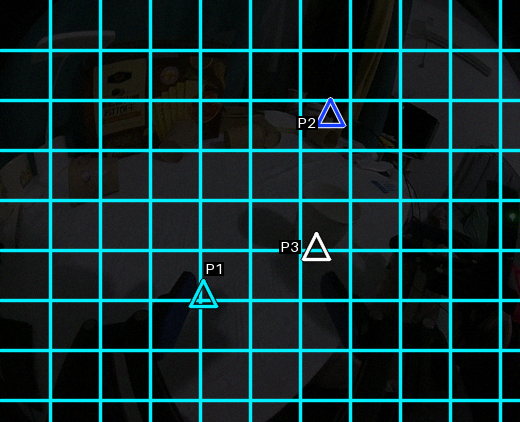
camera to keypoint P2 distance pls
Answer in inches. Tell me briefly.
42.4 in or so.
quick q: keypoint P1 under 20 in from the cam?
yes
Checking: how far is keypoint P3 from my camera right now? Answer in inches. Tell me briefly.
It's about 8.7 in away.
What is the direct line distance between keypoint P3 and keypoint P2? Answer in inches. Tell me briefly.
Roughly 46.8 in in a straight line.
